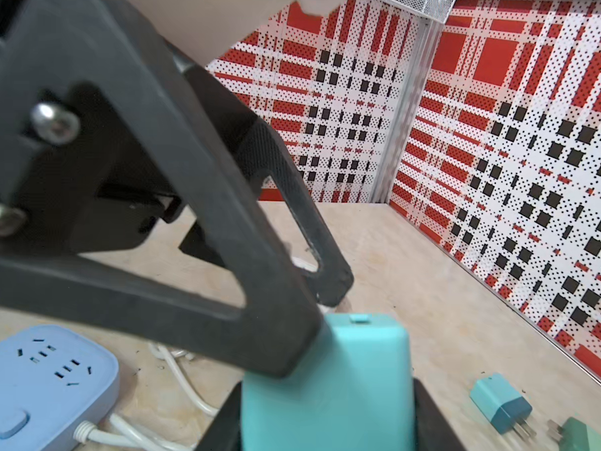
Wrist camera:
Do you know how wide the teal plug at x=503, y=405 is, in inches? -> The real-world width of the teal plug at x=503, y=405 is close to 1.7 in.
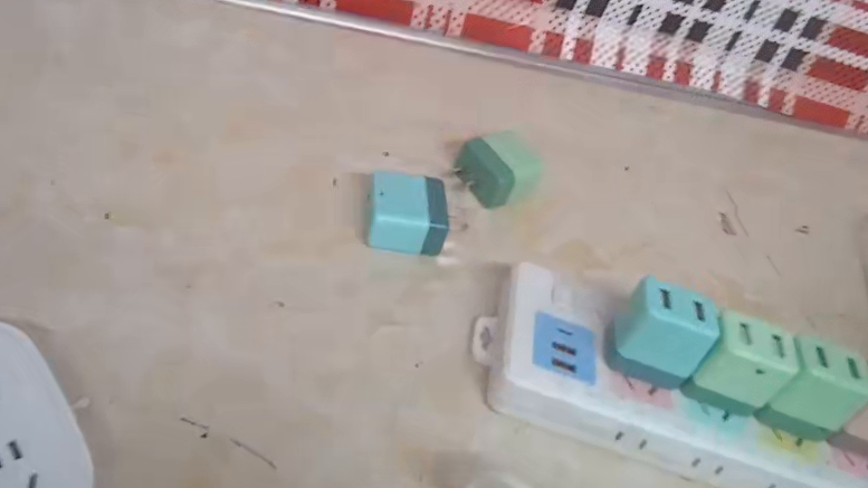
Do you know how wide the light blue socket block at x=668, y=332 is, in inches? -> The real-world width of the light blue socket block at x=668, y=332 is close to 1.8 in.
